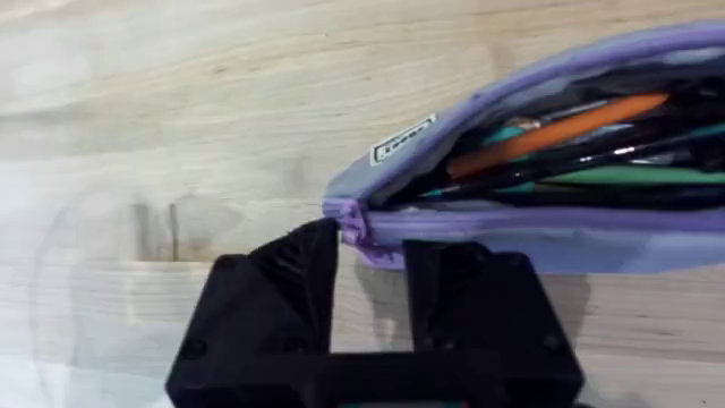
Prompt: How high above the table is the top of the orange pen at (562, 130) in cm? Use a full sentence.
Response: The top of the orange pen at (562, 130) is 4.3 cm above the table.

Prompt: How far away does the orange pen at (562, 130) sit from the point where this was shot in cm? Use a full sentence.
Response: The estimated depth of the orange pen at (562, 130) from the camera is 20.1 cm.

